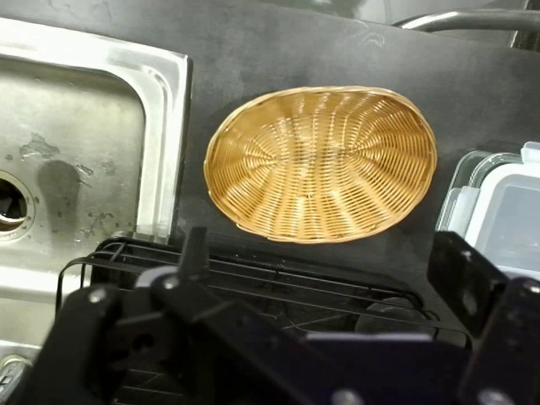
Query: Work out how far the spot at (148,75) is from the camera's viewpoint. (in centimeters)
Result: Roughly 42 cm.
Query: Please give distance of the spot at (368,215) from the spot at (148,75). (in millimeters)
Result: approx 275 mm
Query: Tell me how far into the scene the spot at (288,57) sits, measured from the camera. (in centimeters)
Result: Roughly 43 cm.
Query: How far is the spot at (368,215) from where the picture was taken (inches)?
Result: I'd estimate 18 in.
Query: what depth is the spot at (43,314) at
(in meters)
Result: Around 0.57 m.
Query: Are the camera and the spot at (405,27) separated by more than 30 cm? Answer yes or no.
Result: Yes.
